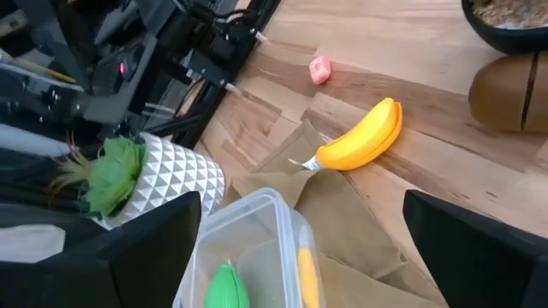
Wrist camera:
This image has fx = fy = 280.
Which sits nearest the claw tips: the spiky plant or the banana at 356,148?
Options: the spiky plant | the banana
=> the banana
Find the offset of the dark pot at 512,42 from the fingertip point, expressed in the gripper frame.
Options: left: 14.0 cm, down: 6.1 cm, forward: 9.8 cm | left: 14.0 cm, up: 6.1 cm, forward: 9.8 cm | right: 14.0 cm, up: 6.1 cm, forward: 9.8 cm | right: 14.0 cm, down: 6.1 cm, forward: 9.8 cm
=> right: 14.0 cm, up: 6.1 cm, forward: 9.8 cm
